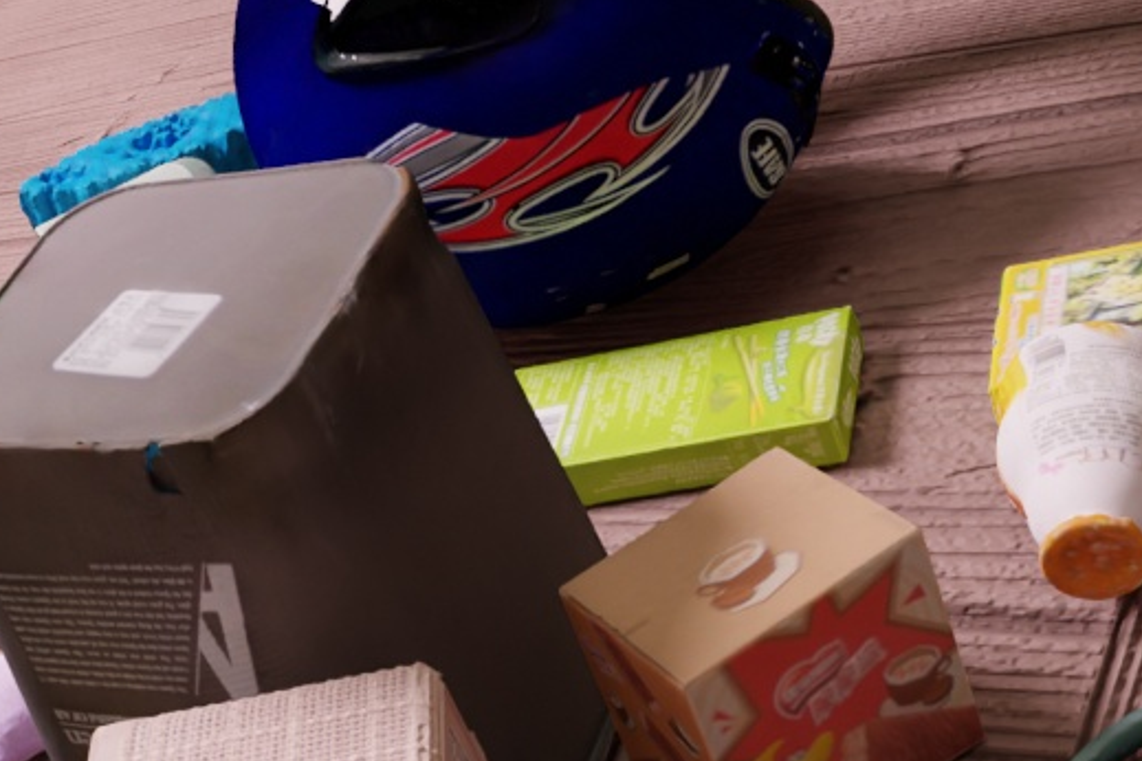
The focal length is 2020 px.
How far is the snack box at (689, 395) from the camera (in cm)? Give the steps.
Endpoints: (540, 426), (862, 364)
True size ≈ 14.1 cm
Size in the image = √((862 − 540)² + (426 − 364)²) = 328 px
Depth = focal length × true size ÷ size in the image = 2020 × 14.1 ÷ 328 = 86.8 cm
